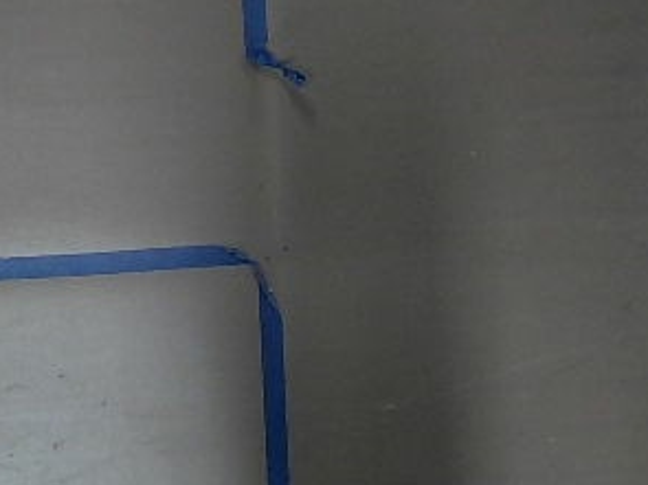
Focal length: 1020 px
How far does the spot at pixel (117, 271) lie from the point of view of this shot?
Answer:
The spot at pixel (117, 271) sits about 44.9 centimetres away.
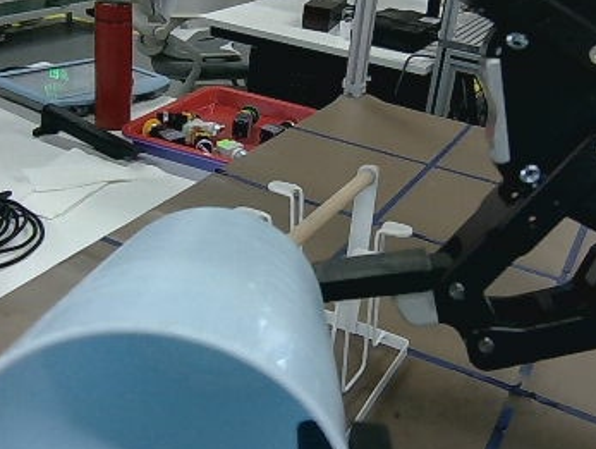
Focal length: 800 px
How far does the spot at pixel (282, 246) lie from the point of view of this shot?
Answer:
The spot at pixel (282, 246) sits about 20.2 centimetres away.
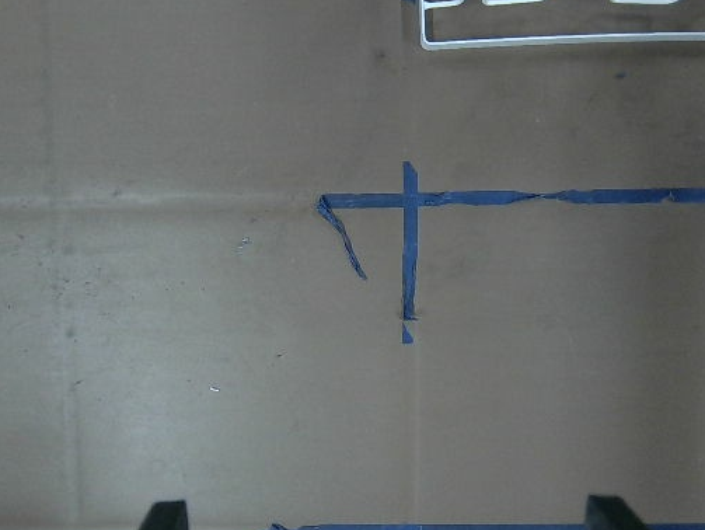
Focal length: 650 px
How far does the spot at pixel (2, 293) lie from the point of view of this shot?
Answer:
The spot at pixel (2, 293) sits about 46.3 centimetres away.
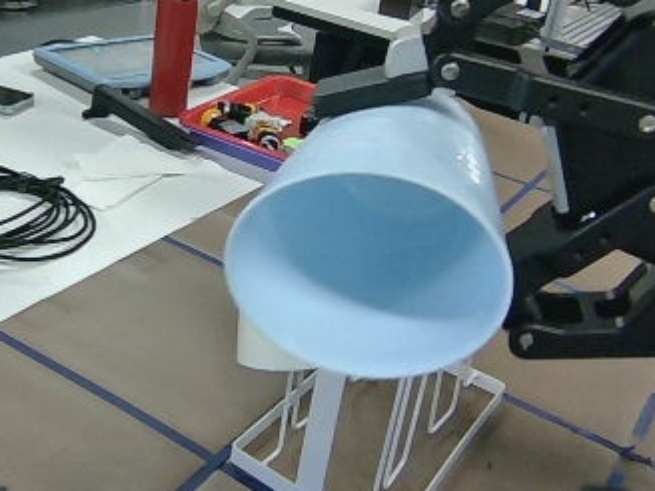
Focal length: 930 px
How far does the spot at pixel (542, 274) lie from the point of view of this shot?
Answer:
The spot at pixel (542, 274) sits about 33.4 centimetres away.
